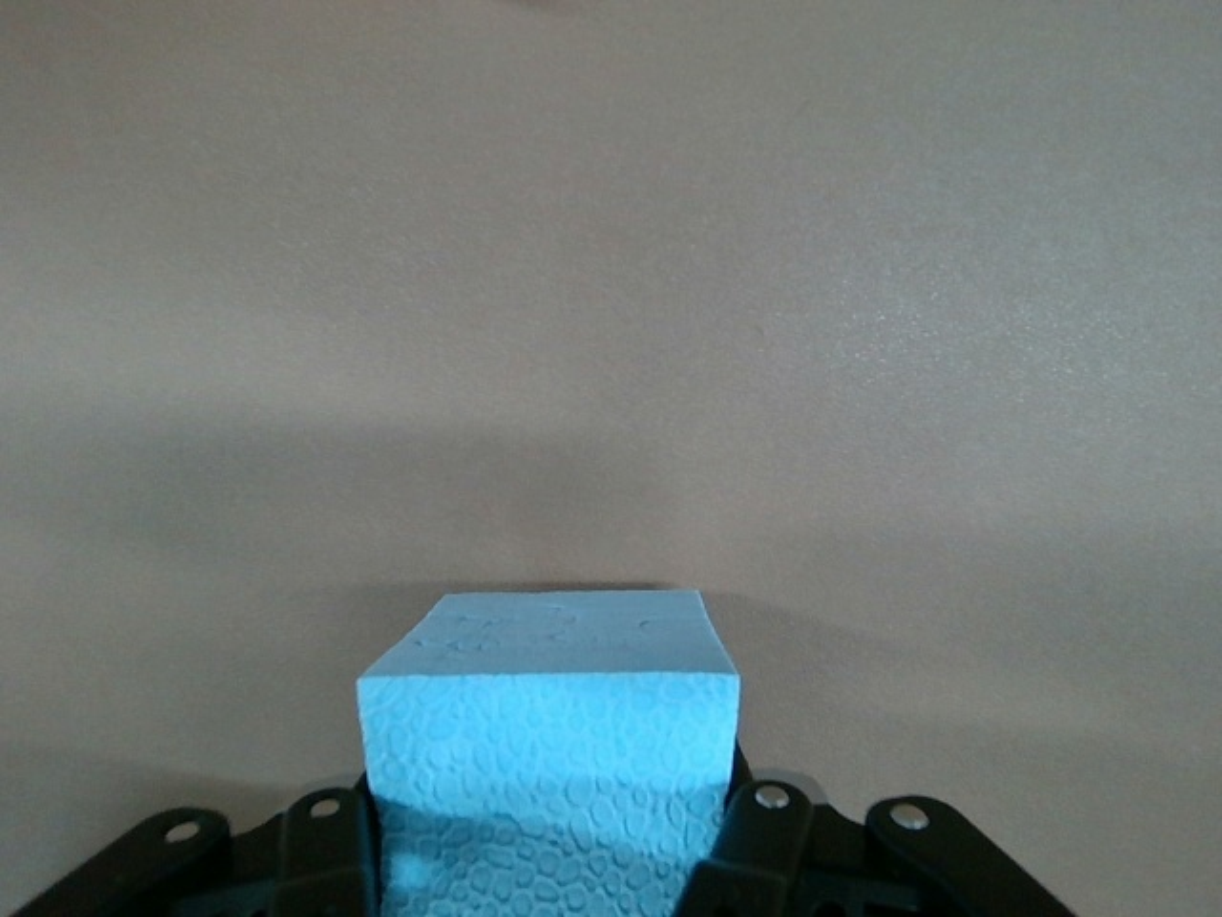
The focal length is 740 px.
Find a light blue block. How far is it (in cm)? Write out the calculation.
Pixel: (548, 730)
Edges: (365, 753), (732, 753)
Apparent size = 732 − 365 = 367 px
Physical size ≈ 5.9 cm
Depth = focal length × physical size ÷ apparent size = 740 × 5.9 ÷ 367 = 11.9 cm
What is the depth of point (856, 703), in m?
0.189
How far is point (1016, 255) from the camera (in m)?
0.178
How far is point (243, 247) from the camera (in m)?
0.186
